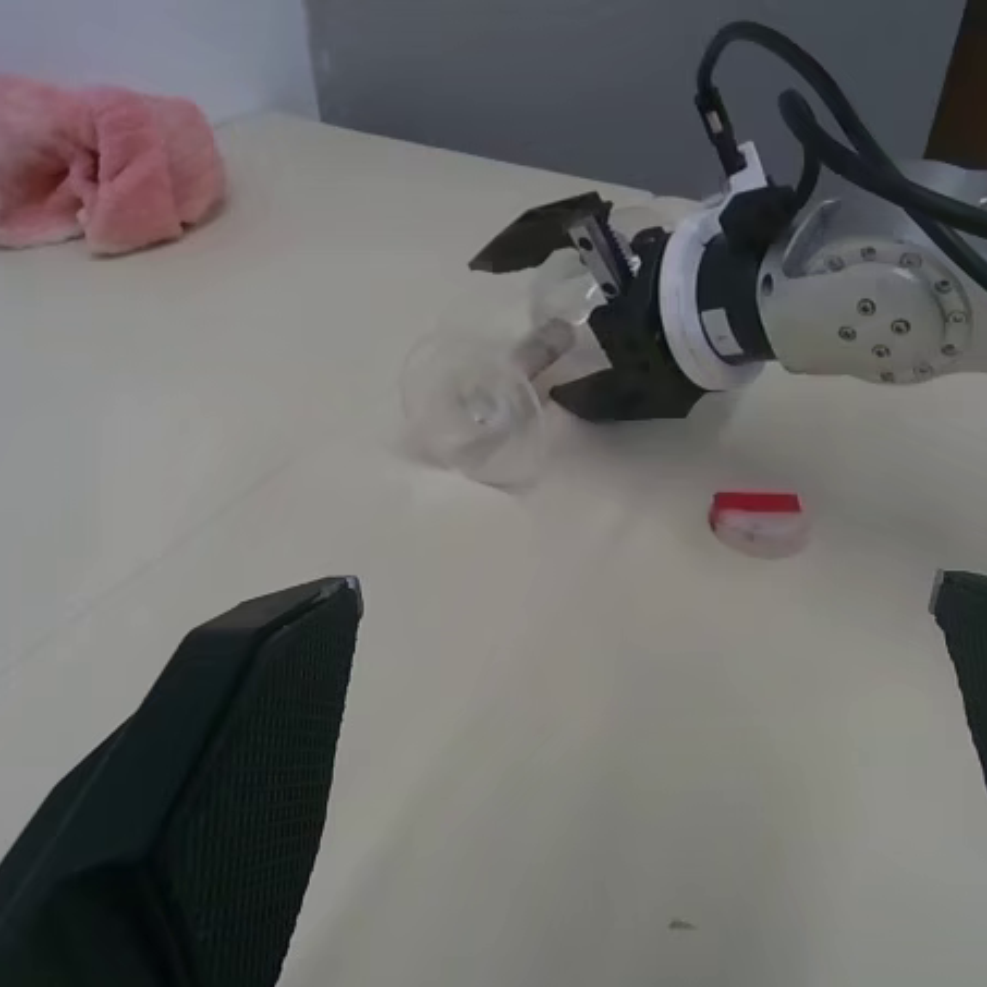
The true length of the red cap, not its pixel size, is 3.7 cm.
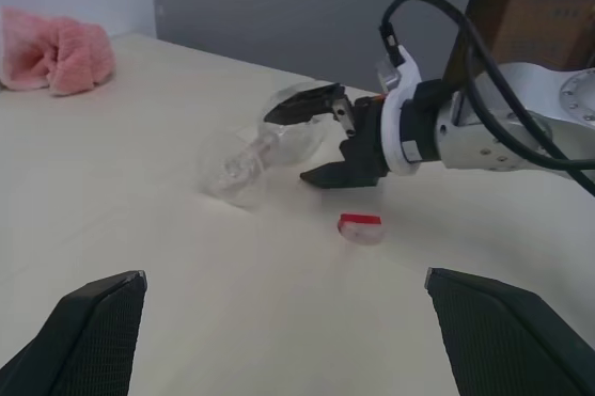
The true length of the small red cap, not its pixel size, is 4.1 cm.
